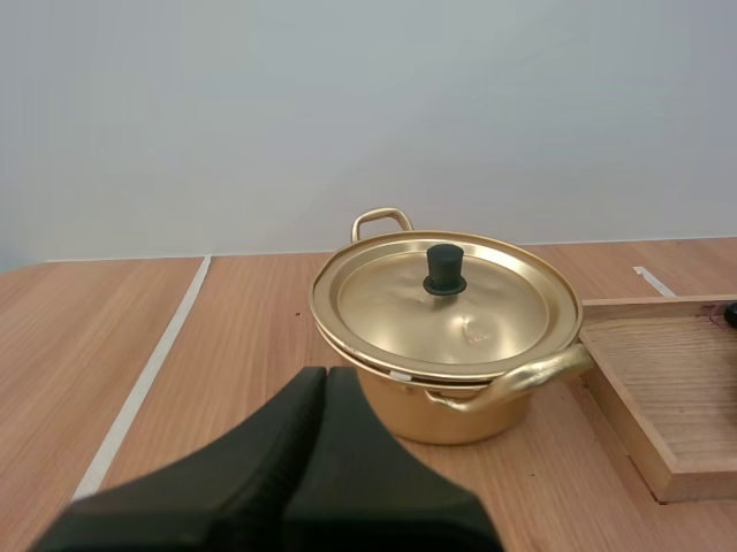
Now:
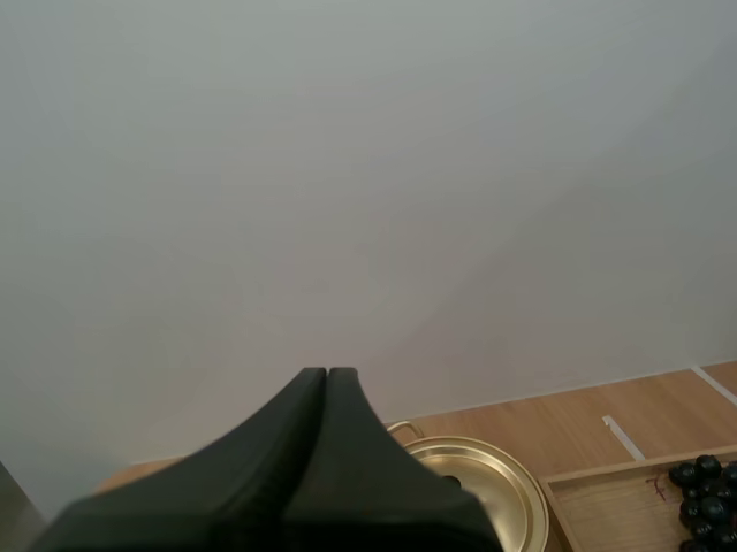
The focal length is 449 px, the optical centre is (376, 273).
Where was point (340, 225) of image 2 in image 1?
out of view
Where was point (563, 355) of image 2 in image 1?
[608, 171]
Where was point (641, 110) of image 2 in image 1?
out of view
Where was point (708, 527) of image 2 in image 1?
out of view
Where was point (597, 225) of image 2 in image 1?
out of view
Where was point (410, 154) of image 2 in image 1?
out of view
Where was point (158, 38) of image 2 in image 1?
out of view
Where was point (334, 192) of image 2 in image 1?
out of view
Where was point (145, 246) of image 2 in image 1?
out of view
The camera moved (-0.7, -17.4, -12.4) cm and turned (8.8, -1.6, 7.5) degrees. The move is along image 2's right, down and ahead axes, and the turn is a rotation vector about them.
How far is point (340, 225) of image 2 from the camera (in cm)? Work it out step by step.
Match in image 1: out of view, so can't triangulate
Estimated depth ≈ 50.7 cm
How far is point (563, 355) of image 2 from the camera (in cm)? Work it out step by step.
Match in image 1: (608, 171)
Lens distortion: small
Corrected for the turn = (608, 171) rotated by (-8.8, 1.6, -7.5) degrees = (607, 211)
Parallax in y = 211 - 355 = -144 px
Pixels from centre = 211 - 273 = -62 px
Depth = (focal length × move down - pixels from centre × move ahead) / parallax = (449 × (-17.4) - (-62) × (-12.4)) / (-144) = (-7812.6 - 768.8) / (-144) = -8581.4 / (-144) = 59.6 cm
